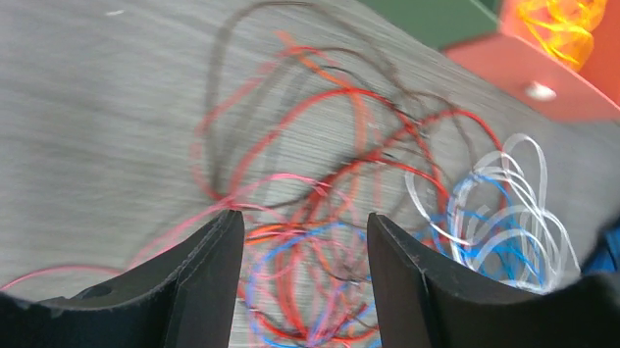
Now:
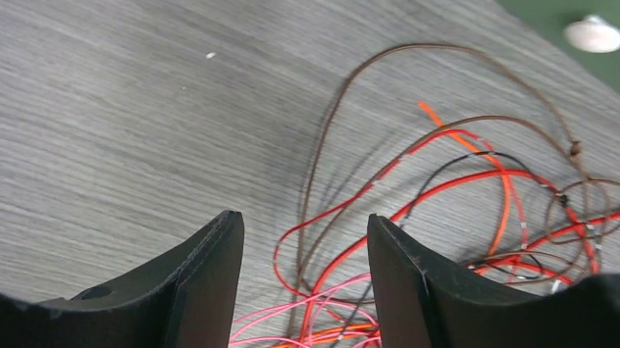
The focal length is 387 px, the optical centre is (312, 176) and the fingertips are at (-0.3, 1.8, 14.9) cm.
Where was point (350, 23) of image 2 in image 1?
out of view
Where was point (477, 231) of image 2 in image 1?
[343, 140]
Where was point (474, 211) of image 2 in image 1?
[337, 123]
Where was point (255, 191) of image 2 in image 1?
[167, 119]
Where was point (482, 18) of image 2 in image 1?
out of view
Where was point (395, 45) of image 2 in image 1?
[253, 4]
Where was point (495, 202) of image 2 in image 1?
[350, 115]
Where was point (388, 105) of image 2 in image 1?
[259, 48]
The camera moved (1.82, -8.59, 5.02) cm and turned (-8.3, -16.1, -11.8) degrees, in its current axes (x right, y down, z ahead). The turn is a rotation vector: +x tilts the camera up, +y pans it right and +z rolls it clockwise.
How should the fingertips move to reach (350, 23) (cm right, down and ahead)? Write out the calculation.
Same point in image 1: out of view, so can't triangulate
Depth ≈ 17.7 cm
Right of the camera = (x - centre x) * depth / focal length = (350 - 312) * 17.7 / 387 = 1.7 cm
Down from the camera = (y - centre y) * depth / focal length = (23 - 176) * 17.7 / 387 = -7.0 cm
From the fingertips = (right, down, depth) - fingertips = (1.7, -7.0, 17.7) - (-0.3, 1.8, 14.9) = (2.0, -8.8, 2.8) cm
Between the fingers? no
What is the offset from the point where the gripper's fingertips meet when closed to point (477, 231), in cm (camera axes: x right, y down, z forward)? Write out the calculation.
Same point in image 1: (343, 140)
Lens distortion: small
Without the rotation = (343, 140) rotated by (8.3, 16.1, 11.8) degrees = (473, 98)
Shift in y = 98 - 231 = -133 px
Pixels from centre = 98 - 176 = -78 px
Depth = (focal length * move down - pixels from centre * move ahead) / shift = (387 * (-8.59) - (-78) * 5.02) / (-133) = (-3324.33 - (-391.56)) / (-133) = -2932.77 / (-133) = 22.1 cm
Right of the camera = (x - centre x) * depth / focal length = (477 - 312) * 22.1 / 387 = 9.4 cm
Down from the camera = (y - centre y) * depth / focal length = (231 - 176) * 22.1 / 387 = 3.1 cm
From the fingertips = (right, down, depth) - fingertips = (9.4, 3.1, 22.1) - (-0.3, 1.8, 14.9) = (9.7, 1.3, 7.2) cm
Between the fingers? no
